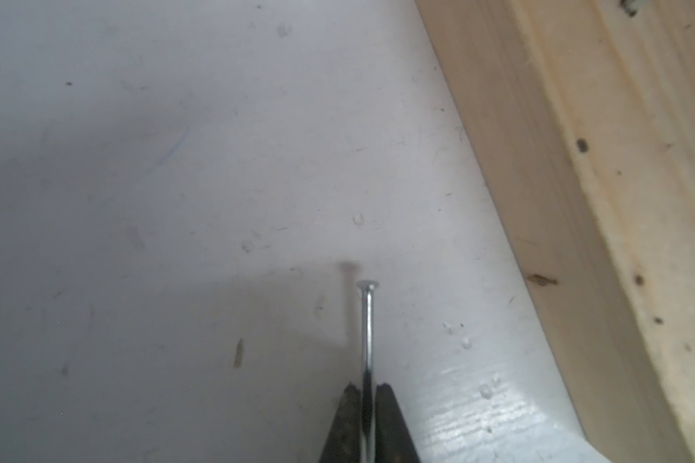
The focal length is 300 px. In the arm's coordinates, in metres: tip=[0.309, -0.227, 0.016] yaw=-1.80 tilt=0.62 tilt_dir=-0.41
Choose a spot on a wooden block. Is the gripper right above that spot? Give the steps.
Wooden block: at (630, 121)
Spot straight below the gripper: (364, 393)
Offset right in the image: about 0.062 m
Offset up in the image: about 0.072 m
Image right, in the arm's axes = (cos(yaw), sin(yaw)) = (cos(-1.80), sin(-1.80)) = (-0.227, -0.974)
Image up, in the arm's axes = (-sin(yaw), cos(yaw)) = (0.974, -0.227)
Move = offset right * image right + offset up * image up = 0.062 * (-0.227, -0.974) + 0.072 * (0.974, -0.227) = (0.056, -0.077) m
Target = tip + move = (0.309, -0.227) + (0.056, -0.077) = (0.365, -0.304) m
Distance to move = sqrt(0.056^2 + (-0.077)^2) = 0.095 m
Lined up (within 0.02 m)? 0.095 >= 0.02, so no
